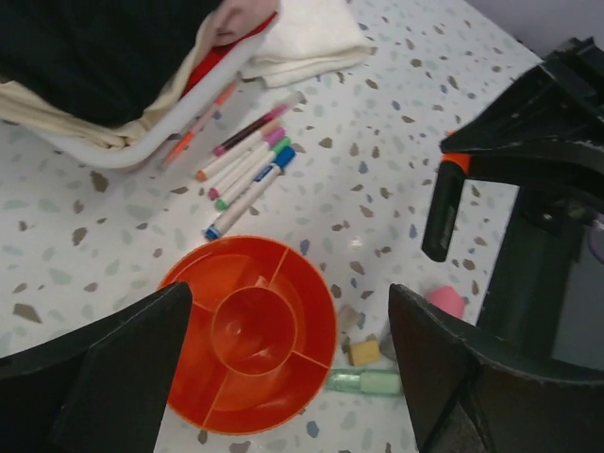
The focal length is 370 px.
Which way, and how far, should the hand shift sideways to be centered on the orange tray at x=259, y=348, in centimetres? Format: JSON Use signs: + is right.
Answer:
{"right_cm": -3.4}
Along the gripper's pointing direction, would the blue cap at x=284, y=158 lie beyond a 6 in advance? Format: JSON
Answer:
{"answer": true}
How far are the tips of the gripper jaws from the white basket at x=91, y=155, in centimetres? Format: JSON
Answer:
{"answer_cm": 21.6}
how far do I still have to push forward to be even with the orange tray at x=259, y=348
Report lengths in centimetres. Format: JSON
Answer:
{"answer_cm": 5.5}
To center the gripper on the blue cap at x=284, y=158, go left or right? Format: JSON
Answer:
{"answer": "left"}
